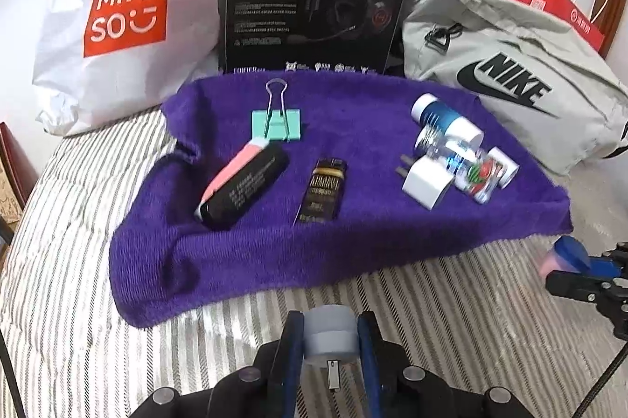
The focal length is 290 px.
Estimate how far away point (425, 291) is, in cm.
17.5
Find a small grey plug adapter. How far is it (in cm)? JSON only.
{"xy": [329, 331], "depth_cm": 10.8}
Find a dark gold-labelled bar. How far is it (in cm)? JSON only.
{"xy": [323, 193], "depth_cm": 18.8}
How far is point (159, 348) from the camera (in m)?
0.130
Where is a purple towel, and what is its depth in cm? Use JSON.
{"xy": [372, 240], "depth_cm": 15.2}
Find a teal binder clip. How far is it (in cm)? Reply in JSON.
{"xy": [276, 121], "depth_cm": 22.4}
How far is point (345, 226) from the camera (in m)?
0.145
